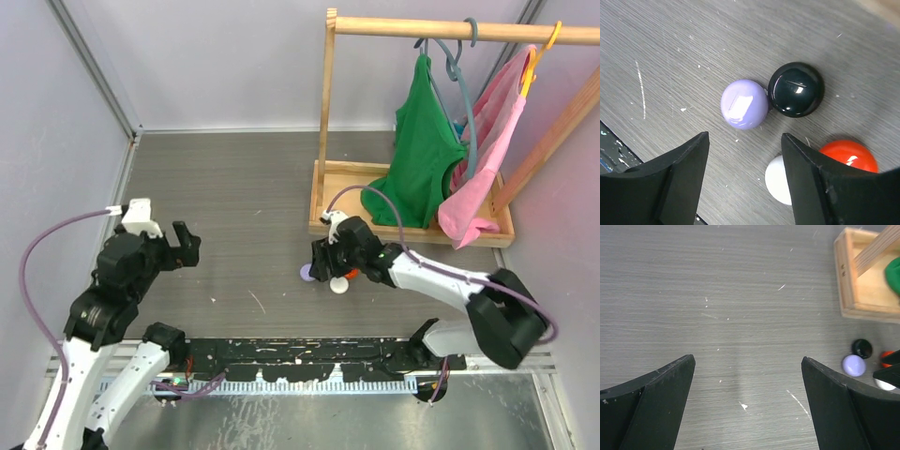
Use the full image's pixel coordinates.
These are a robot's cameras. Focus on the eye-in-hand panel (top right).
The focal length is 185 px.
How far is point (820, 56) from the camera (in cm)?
16.1
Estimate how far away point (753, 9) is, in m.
0.176
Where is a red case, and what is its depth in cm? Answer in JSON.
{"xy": [848, 157], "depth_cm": 14.7}
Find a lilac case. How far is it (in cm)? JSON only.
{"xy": [744, 104], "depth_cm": 17.2}
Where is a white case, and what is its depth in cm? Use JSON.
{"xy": [780, 180], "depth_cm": 17.7}
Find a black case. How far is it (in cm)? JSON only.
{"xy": [796, 89], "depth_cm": 15.3}
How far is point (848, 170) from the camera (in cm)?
7.2
